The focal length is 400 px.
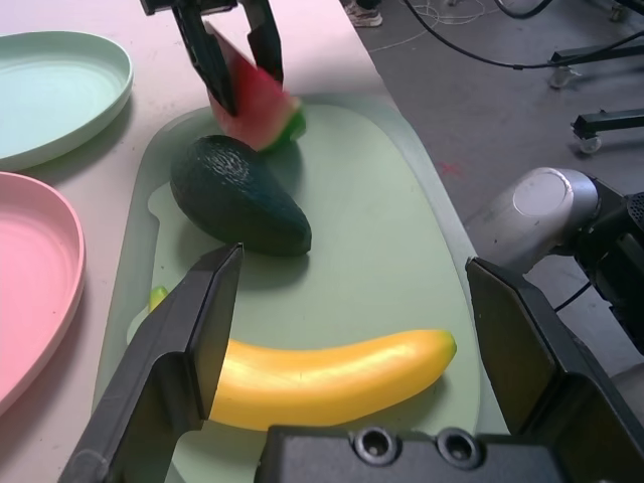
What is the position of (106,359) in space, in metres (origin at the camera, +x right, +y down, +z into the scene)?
(-0.114, 0.061, 0.208)

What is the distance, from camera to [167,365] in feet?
0.254

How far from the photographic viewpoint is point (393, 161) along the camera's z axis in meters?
0.300

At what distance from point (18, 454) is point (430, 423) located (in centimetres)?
18.9

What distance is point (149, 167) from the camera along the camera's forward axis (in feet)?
0.989

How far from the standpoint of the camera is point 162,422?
0.078 meters

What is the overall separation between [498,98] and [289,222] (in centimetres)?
179.8

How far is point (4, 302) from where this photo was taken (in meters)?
0.226

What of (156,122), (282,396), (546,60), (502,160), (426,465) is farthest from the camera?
(546,60)

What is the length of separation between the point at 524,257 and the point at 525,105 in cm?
145.7

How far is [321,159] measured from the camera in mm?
305

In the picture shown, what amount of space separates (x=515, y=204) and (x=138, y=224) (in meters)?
0.419

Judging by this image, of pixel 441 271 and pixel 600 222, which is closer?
pixel 441 271

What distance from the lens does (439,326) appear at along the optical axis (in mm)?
215

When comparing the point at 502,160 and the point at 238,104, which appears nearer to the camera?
the point at 238,104

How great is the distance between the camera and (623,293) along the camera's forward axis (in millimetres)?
388

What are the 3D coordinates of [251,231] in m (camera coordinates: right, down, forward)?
(-0.041, -0.007, 0.227)

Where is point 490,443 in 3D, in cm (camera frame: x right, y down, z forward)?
(2.6, 3.1, 6.0)

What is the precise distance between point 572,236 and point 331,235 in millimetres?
341

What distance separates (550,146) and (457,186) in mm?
441

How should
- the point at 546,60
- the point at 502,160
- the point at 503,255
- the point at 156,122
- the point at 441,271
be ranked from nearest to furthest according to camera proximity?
1. the point at 441,271
2. the point at 156,122
3. the point at 503,255
4. the point at 502,160
5. the point at 546,60

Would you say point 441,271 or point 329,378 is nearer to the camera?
point 329,378

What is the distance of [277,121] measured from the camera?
281mm
